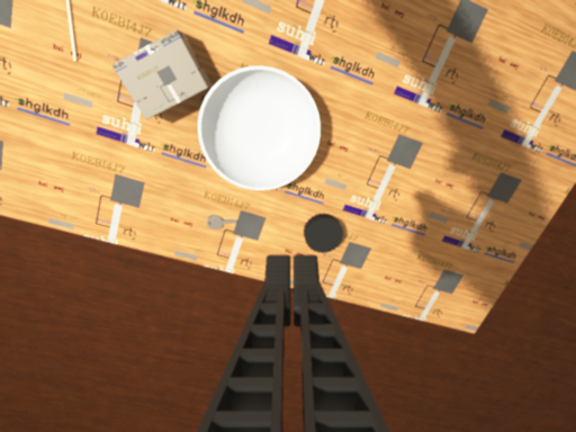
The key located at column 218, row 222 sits 18.3 in from the camera.
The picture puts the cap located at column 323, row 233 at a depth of 18.5 in.
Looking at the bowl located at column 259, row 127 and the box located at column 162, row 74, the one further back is the bowl.
